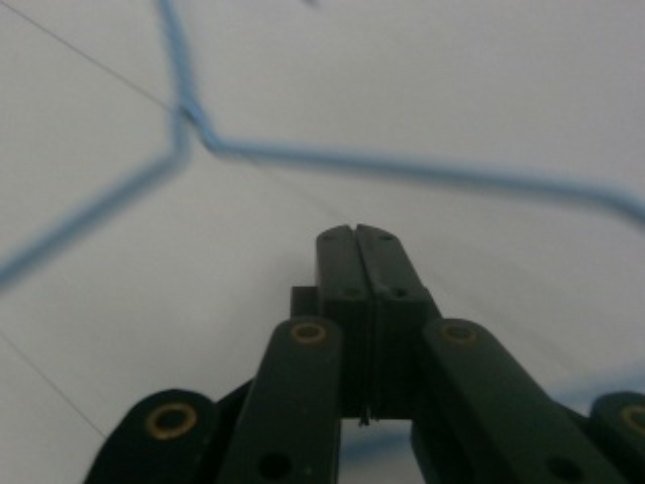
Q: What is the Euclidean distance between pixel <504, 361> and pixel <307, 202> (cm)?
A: Close to 9.0 cm.
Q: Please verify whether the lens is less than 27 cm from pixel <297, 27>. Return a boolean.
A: true
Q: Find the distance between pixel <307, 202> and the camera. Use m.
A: About 0.142 m.
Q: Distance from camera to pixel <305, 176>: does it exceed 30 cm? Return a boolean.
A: false
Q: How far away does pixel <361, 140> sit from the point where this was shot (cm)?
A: I'd estimate 14.7 cm.
